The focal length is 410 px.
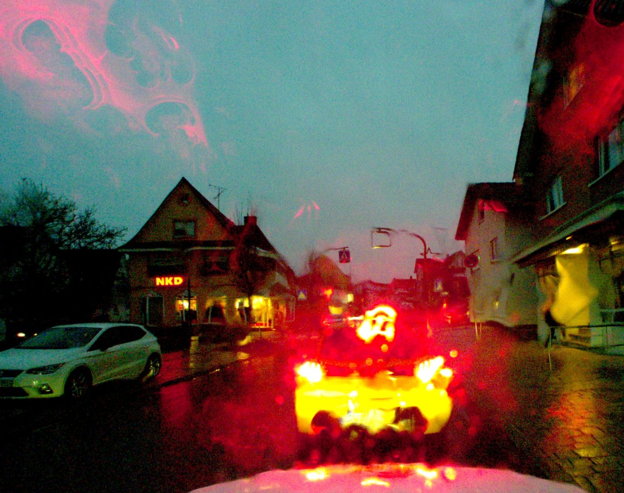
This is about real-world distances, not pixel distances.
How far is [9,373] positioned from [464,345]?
13.6 m

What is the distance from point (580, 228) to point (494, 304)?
13790 millimetres

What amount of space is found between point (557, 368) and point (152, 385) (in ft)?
31.1

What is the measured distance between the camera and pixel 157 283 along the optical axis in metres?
36.3

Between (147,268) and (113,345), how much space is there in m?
28.7

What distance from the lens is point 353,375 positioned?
422 cm

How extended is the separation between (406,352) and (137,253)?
35978 mm

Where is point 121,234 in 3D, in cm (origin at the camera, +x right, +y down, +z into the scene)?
(-746, -34, 1831)

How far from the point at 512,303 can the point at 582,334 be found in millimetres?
7772

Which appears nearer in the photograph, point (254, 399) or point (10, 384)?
point (254, 399)

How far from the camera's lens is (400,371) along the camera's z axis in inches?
161

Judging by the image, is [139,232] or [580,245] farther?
[139,232]

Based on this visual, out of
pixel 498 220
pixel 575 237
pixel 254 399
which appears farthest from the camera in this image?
pixel 498 220

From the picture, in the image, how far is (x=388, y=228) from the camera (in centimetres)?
2236

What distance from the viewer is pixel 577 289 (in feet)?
40.7

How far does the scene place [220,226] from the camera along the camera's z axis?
3709cm

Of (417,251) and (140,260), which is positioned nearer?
(417,251)

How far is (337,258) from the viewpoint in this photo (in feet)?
95.8

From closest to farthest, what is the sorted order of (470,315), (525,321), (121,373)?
(121,373)
(525,321)
(470,315)

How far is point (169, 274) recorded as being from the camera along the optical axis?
3668 cm

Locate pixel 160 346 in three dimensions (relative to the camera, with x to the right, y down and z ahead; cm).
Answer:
(-381, 257, 1110)

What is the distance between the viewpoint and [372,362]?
4.18m

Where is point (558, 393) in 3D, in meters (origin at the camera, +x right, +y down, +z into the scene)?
(4.04, 2.33, 5.95)
